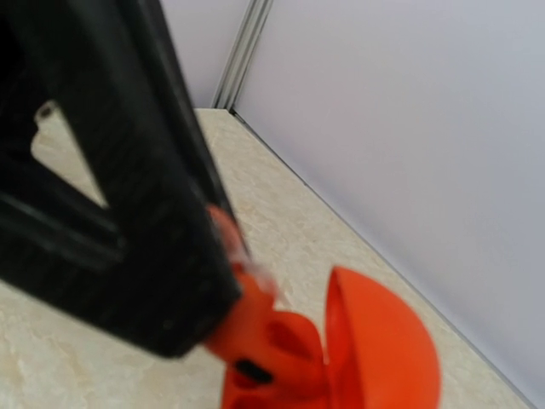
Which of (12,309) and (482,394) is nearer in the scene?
(12,309)

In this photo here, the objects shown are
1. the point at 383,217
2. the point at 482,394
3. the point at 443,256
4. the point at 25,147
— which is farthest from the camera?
the point at 383,217

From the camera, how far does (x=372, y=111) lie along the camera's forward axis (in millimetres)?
687

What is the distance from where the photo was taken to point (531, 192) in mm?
519

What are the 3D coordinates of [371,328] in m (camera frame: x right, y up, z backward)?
(0.018, -0.021, -0.072)

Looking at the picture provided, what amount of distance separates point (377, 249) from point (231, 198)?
260 mm

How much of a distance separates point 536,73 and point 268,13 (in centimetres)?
52.7

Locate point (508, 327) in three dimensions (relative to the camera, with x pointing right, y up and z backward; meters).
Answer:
(0.340, -0.174, -0.556)

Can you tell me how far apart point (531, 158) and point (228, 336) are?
58.0 centimetres

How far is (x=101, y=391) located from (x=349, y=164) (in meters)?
0.537

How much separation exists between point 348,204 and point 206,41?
0.422 m

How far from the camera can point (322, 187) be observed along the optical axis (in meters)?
0.782

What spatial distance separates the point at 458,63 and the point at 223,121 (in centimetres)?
45.1

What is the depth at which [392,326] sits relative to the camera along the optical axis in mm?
73

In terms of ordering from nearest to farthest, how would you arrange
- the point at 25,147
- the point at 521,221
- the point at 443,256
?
the point at 25,147 → the point at 521,221 → the point at 443,256

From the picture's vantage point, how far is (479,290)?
586 mm

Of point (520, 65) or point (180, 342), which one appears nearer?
point (180, 342)

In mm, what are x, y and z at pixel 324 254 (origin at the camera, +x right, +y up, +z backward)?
(80, -70, -610)

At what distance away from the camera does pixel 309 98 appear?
0.780 m

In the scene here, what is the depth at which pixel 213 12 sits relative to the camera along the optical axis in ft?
2.592

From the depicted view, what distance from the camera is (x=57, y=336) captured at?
0.354 metres

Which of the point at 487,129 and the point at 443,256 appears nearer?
the point at 487,129

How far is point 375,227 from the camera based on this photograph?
27.85 inches
